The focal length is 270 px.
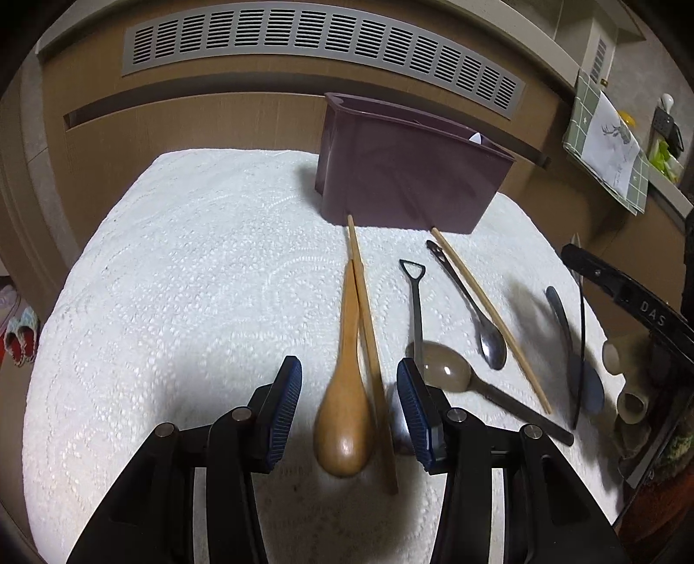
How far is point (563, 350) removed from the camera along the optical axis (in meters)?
0.193

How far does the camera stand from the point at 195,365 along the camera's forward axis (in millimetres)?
127

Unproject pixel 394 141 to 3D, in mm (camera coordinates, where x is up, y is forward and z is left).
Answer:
(115, 176, -35)

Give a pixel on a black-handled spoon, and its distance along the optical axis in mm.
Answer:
[417,304], 188 mm

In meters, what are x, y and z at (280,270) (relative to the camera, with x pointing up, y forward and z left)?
(0.016, 0.184, 0.048)

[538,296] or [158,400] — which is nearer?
[158,400]

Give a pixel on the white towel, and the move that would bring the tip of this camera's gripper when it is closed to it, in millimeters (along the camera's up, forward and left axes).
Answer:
(182, 269), offset (52, 34, 118)

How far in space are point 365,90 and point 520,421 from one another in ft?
1.292

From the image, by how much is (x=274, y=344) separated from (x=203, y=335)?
4.4cm

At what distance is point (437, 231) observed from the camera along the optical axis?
10.05 inches

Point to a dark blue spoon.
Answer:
(590, 373)

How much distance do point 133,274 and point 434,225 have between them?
27.4 cm

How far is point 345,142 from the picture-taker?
0.176 meters

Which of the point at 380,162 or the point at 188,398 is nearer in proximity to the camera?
the point at 188,398

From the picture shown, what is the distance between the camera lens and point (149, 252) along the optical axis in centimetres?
16.6

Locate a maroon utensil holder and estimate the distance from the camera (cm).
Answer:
[408, 174], 20.3 cm

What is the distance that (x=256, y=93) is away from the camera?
0.842 ft

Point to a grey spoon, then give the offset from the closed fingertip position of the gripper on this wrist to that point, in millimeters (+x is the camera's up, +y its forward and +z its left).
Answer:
[447, 369], offset (-14, 26, -64)

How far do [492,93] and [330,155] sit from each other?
0.317m

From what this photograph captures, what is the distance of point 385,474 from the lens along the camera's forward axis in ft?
0.364

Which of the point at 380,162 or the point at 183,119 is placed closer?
the point at 380,162

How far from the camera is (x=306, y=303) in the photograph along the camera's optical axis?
171 millimetres

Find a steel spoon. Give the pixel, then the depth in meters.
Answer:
(486, 326), 0.186 meters
